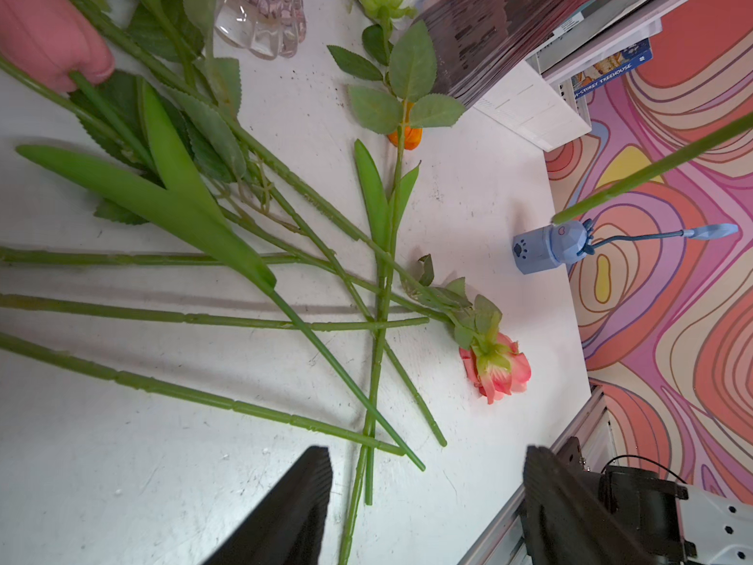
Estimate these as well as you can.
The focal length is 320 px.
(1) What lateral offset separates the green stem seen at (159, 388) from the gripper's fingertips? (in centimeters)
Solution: Left 13.4 cm.
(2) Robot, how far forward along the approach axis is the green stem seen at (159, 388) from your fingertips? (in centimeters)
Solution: 6.0 cm.
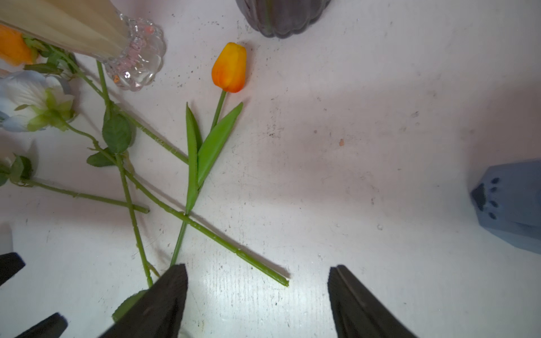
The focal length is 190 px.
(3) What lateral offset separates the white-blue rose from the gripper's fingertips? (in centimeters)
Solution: Left 29.7 cm.
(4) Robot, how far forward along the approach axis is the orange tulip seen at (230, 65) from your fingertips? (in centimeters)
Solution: 15.1 cm.
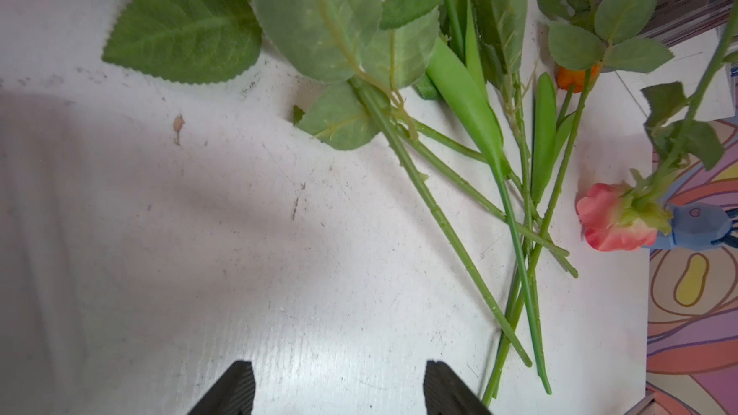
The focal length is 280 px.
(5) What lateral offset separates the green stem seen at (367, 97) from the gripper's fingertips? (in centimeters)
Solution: Right 1.3 cm.
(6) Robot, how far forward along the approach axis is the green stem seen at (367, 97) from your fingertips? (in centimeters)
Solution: 6.5 cm.
